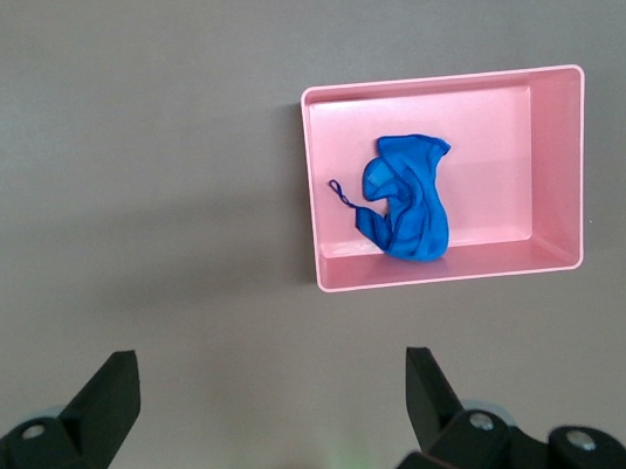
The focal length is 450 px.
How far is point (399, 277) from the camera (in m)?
0.563
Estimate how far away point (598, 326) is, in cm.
65.9
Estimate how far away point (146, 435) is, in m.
0.686
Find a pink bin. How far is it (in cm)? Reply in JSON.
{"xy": [511, 172], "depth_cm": 62.3}
